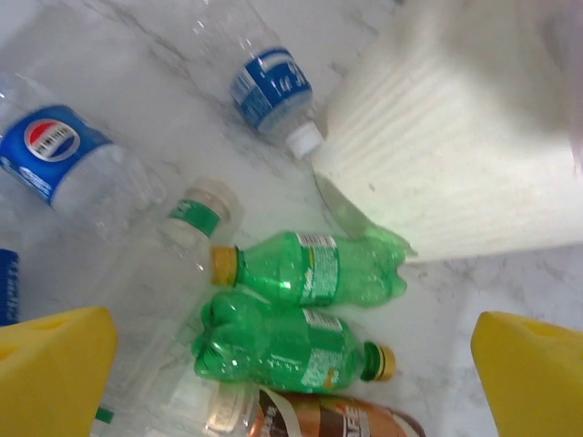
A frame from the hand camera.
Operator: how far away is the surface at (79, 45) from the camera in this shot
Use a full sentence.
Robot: In this image, the depth of the surface at (79, 45) is roughly 28.9 cm.
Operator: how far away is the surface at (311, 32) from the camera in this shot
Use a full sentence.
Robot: In this image, the depth of the surface at (311, 32) is roughly 41.4 cm.
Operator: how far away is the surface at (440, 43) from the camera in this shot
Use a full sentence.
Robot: In this image, the depth of the surface at (440, 43) is roughly 20.7 cm.
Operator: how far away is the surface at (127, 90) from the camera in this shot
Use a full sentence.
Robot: In this image, the depth of the surface at (127, 90) is roughly 29.8 cm.
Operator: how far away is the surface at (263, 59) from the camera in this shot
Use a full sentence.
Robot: In this image, the depth of the surface at (263, 59) is roughly 29.3 cm.
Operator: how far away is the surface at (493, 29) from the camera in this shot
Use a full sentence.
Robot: In this image, the depth of the surface at (493, 29) is roughly 17.6 cm.
